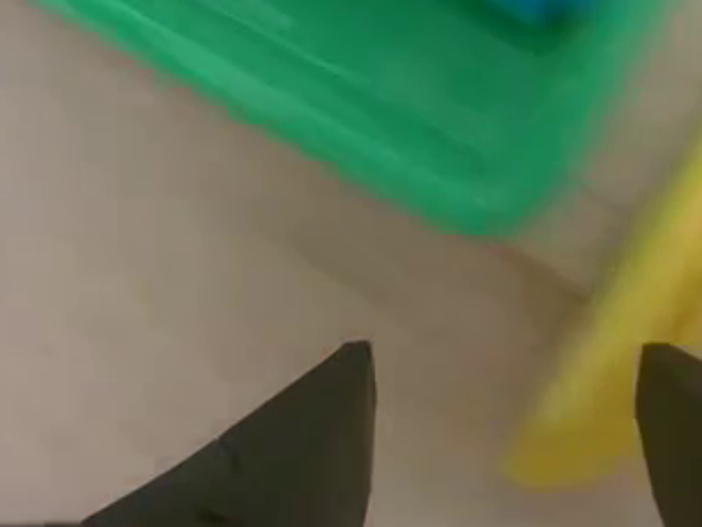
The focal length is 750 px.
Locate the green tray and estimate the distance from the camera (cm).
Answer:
(334, 104), 13.5 cm

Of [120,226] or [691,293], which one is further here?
[120,226]

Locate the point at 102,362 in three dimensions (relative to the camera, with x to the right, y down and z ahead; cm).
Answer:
(-4.7, 1.9, 15.0)

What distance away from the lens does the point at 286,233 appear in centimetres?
14.0

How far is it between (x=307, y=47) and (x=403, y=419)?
0.070 meters

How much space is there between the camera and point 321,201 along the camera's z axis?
0.455ft

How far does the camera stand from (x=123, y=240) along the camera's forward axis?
0.491ft

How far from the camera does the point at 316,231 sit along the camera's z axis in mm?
139

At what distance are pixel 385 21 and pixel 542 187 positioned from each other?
0.136ft

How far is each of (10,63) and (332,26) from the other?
0.226 ft

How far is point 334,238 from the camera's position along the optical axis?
5.41 inches

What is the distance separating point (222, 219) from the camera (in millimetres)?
144

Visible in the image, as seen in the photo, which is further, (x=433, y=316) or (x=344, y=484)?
(x=433, y=316)

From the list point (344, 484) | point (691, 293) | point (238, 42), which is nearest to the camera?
point (344, 484)

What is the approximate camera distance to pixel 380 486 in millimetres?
133

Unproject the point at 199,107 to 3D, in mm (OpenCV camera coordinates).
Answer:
(-28, -30, 146)

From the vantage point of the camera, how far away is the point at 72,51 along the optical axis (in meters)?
0.154
